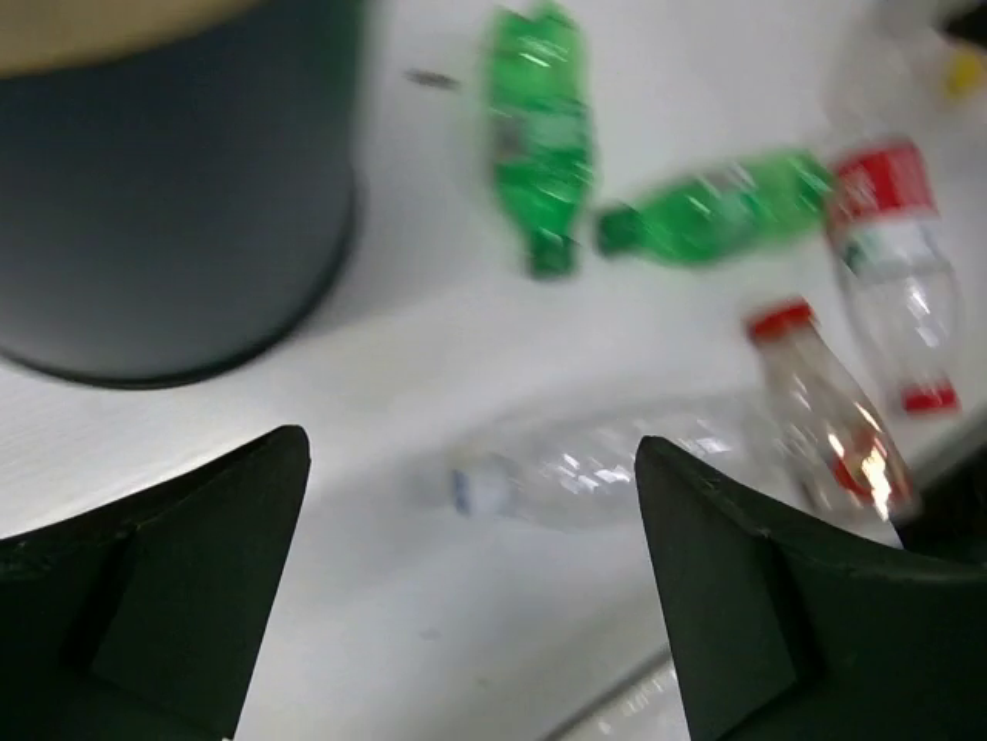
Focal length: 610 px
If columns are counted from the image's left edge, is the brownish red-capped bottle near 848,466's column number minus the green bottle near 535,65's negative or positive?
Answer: Positive
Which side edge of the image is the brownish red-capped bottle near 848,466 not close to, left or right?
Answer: Left
